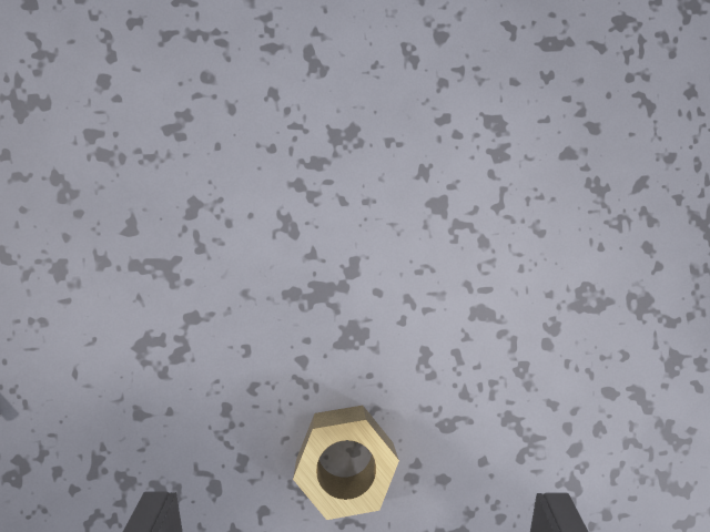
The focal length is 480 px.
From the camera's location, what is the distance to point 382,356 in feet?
0.60

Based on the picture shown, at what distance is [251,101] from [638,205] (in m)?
0.15

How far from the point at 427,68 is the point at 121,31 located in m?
0.11

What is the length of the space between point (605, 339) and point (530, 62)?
0.366 feet

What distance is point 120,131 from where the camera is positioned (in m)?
0.18

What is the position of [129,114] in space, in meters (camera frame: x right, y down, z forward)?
(-0.082, -0.055, 0.176)

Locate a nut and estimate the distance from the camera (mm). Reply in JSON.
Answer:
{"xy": [352, 488], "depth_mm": 173}

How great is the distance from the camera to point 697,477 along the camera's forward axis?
0.19 meters

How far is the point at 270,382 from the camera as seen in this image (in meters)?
0.18

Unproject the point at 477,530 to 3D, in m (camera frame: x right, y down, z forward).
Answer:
(0.048, 0.103, 0.186)

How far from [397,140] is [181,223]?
86mm

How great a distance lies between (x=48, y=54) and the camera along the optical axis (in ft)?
0.57

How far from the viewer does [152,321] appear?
178 mm

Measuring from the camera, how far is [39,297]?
0.18 m

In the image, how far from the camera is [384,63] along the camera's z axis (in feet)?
0.59
